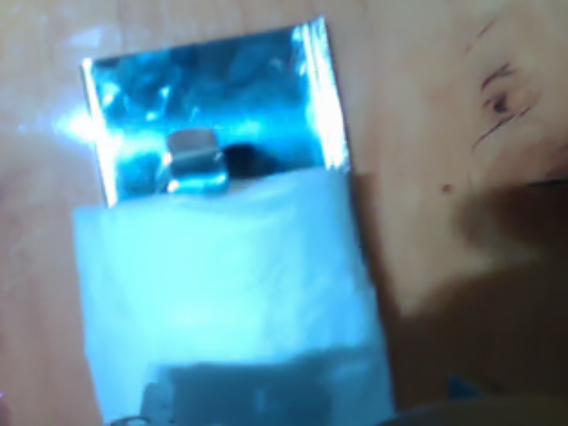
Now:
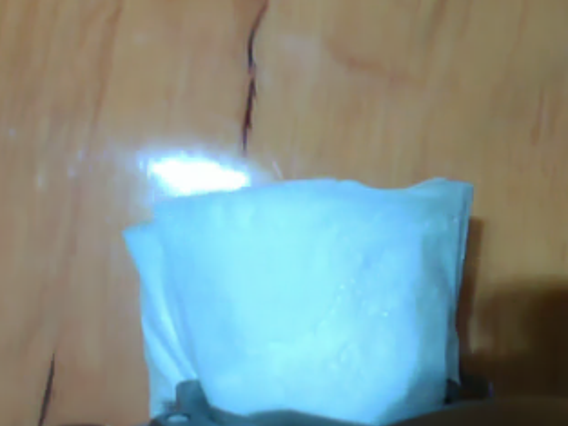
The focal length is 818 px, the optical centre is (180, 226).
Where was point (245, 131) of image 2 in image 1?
out of view
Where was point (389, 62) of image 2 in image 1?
out of view
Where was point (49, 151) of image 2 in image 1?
out of view
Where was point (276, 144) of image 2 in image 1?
out of view
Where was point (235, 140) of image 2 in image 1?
out of view
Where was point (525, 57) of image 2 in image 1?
out of view
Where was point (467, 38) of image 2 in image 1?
out of view
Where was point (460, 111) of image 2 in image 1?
out of view
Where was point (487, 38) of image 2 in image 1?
out of view
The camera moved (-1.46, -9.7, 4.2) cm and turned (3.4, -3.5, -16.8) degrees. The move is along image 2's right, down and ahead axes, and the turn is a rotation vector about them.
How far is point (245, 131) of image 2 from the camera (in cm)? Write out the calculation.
In image 1: out of view, so can't triangulate
Depth ≈ 31.3 cm
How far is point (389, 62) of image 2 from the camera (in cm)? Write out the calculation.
In image 1: out of view, so can't triangulate
Depth ≈ 30.5 cm
